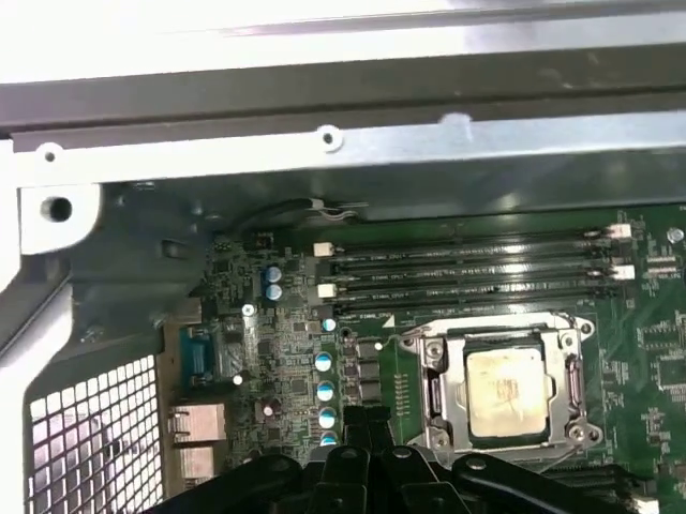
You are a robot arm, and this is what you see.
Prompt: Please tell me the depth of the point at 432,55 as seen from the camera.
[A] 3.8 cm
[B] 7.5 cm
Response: [B]

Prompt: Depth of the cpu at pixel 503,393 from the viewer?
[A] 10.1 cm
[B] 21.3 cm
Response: [B]

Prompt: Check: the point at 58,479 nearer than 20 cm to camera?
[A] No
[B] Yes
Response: [B]

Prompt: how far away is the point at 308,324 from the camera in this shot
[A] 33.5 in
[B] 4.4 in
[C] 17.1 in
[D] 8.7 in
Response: [D]

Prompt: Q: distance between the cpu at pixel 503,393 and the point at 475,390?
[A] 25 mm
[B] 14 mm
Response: [B]

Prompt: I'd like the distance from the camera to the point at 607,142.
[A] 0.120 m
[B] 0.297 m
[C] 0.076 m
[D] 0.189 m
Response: [C]

